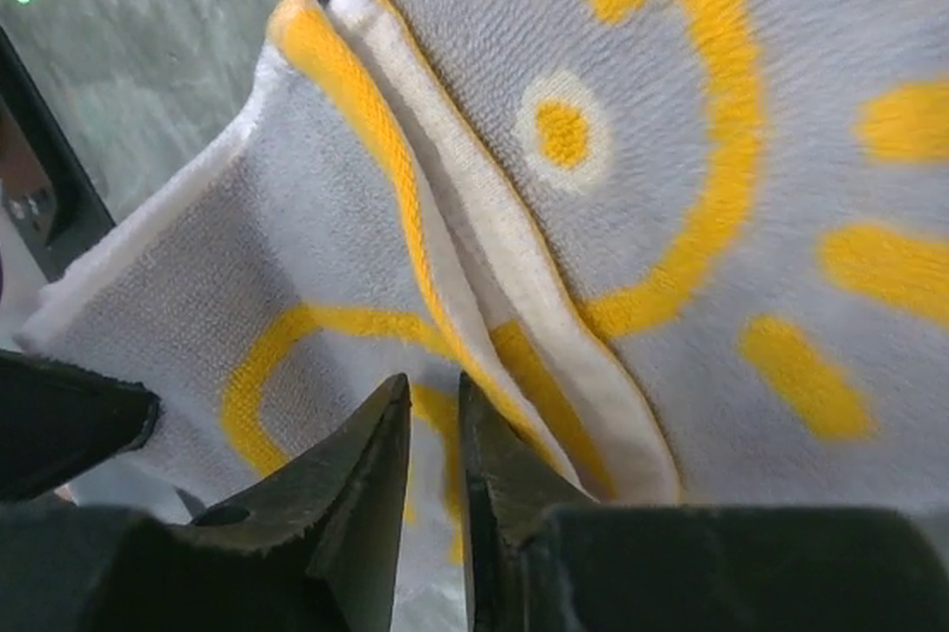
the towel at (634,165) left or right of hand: Right.
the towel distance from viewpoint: 10.5 centimeters.
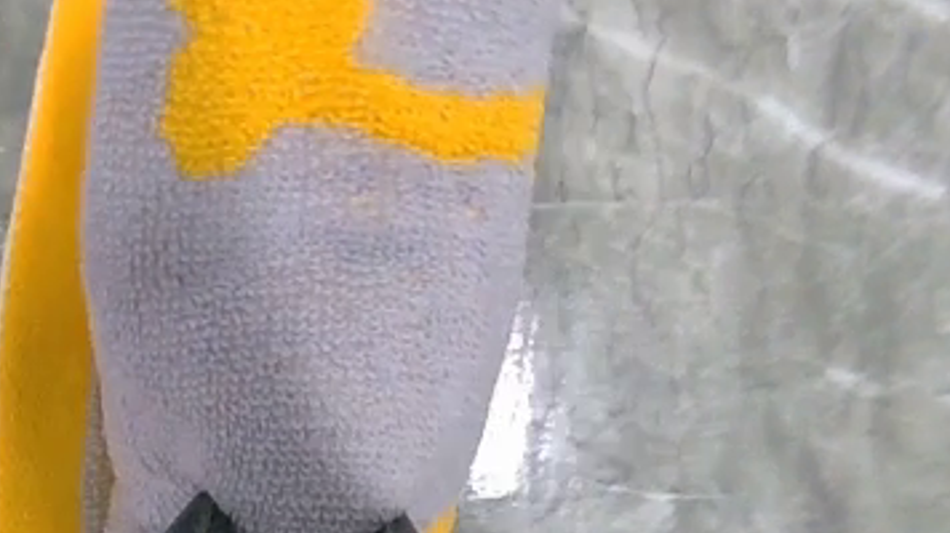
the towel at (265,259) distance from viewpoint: 12.1 centimeters.
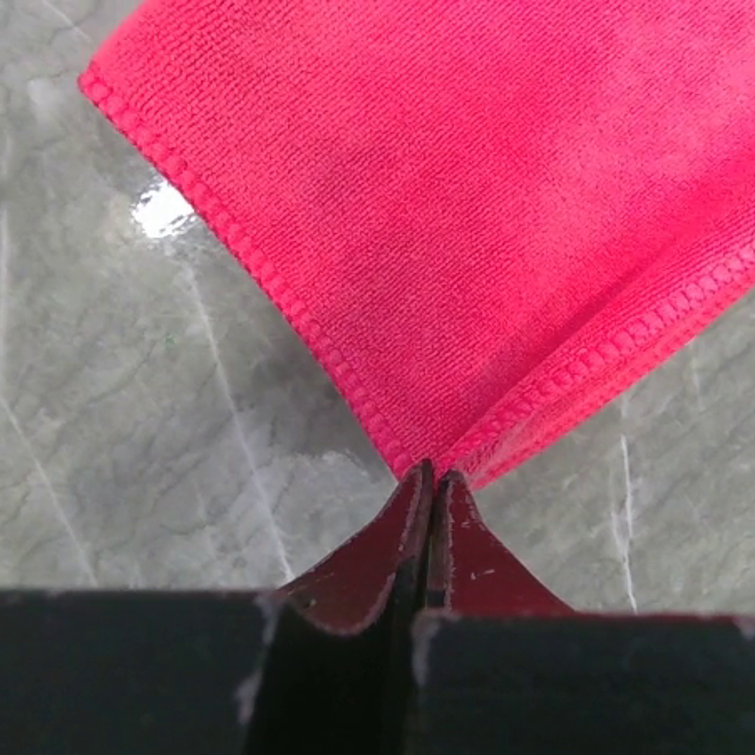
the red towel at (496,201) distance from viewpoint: 15.8 centimeters.
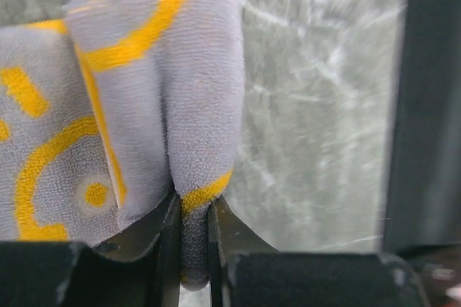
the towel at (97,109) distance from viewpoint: 12.1 centimeters.
